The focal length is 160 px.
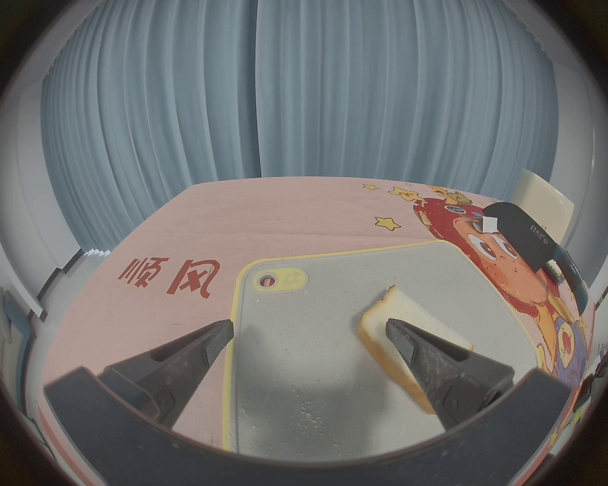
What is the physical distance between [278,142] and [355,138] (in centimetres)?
39.6

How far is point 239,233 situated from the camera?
0.20 metres

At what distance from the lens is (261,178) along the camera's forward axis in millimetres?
390

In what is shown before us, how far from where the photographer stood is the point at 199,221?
225mm

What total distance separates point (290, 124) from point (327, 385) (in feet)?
3.02

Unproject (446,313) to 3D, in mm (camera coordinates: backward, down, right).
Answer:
(-101, 57, 116)

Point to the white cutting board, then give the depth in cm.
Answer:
(316, 379), 7.7 cm

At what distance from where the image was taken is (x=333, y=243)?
178 mm

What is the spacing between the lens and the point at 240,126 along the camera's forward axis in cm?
67.1

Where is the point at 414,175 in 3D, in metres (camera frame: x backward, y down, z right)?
(-0.850, -0.414, 0.685)

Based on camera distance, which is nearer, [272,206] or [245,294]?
[245,294]

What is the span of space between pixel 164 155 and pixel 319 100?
0.95 metres

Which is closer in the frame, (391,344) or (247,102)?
(391,344)

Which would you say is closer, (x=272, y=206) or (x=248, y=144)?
(x=272, y=206)

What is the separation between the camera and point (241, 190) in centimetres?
32.6

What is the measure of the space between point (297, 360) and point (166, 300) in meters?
0.12

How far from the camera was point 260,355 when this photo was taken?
0.09m

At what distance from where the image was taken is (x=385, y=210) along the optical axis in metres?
0.25
